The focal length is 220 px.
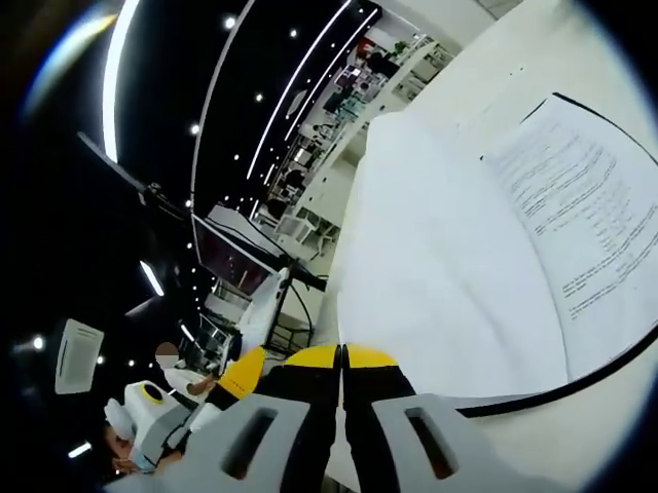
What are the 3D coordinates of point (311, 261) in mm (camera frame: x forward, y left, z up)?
(3740, 454, -158)

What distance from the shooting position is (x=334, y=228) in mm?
3318

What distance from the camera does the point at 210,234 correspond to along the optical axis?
420 millimetres

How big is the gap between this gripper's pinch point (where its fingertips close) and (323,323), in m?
0.375

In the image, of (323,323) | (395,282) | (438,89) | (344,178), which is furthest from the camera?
(344,178)

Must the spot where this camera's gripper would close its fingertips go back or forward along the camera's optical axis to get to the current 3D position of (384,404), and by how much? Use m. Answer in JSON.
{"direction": "back", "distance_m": 0.070}

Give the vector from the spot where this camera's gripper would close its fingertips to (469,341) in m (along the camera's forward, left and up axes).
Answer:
(0.035, -0.117, -0.020)

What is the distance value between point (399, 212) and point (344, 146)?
7.331 feet

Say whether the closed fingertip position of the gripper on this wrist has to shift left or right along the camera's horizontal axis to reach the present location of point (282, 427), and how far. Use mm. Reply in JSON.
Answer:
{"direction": "left", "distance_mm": 19}

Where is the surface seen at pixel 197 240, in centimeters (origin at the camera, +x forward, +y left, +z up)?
(48.5, 36.5, 3.0)

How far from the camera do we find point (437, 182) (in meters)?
0.343

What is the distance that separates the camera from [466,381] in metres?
0.139

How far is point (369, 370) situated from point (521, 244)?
180 mm

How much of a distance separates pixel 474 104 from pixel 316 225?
115.47 inches

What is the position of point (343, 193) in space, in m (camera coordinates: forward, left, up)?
(2.647, -0.082, 0.734)

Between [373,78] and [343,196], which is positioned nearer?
[343,196]

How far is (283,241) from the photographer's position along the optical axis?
3.555m

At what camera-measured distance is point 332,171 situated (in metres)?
2.486

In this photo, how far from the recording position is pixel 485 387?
119 millimetres

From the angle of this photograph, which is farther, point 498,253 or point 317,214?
point 317,214

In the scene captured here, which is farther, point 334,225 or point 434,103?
point 334,225

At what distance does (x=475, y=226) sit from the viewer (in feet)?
0.710

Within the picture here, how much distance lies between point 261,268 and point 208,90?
2860 mm

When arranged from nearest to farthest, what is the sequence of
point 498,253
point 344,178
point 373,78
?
point 498,253 < point 344,178 < point 373,78

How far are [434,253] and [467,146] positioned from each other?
212 mm

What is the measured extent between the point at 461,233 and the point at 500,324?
12.9 cm

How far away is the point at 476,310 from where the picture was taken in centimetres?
17.0
